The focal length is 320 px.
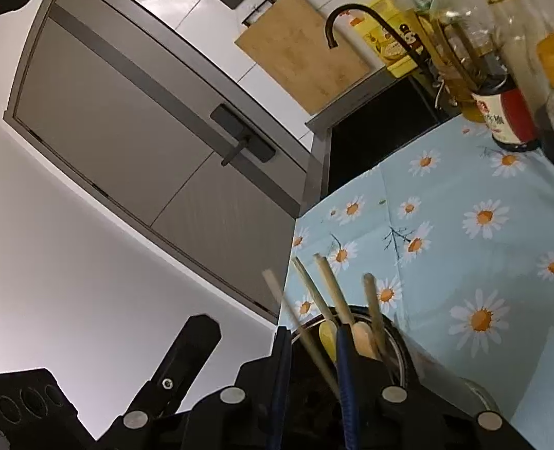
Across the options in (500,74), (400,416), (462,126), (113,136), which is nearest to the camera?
(400,416)

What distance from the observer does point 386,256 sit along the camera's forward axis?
0.408 metres

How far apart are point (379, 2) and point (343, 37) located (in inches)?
6.38

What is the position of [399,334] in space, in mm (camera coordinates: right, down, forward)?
(56, 50, 132)

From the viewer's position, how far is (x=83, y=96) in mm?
1094

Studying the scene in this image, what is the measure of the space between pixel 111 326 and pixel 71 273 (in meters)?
0.308

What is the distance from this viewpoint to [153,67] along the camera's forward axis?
1001 mm

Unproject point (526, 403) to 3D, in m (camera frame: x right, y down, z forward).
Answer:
(0.192, 0.136, 0.158)

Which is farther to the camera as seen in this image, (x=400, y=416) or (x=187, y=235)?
(x=187, y=235)

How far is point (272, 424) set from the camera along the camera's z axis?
71 millimetres

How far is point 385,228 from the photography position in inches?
17.64

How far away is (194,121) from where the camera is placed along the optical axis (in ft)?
3.716

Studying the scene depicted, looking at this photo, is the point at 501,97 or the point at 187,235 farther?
the point at 187,235

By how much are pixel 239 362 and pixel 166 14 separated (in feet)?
5.598

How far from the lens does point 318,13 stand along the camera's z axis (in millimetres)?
794

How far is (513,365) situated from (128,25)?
1331 millimetres

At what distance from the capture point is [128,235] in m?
1.549

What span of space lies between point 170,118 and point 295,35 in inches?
22.46

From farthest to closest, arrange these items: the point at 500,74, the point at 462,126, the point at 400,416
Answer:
the point at 462,126
the point at 500,74
the point at 400,416

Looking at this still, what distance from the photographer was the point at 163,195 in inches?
54.56

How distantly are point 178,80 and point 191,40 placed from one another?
165 mm

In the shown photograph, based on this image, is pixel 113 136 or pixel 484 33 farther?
pixel 113 136

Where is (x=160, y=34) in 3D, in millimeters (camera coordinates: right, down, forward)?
(-423, -672, 909)
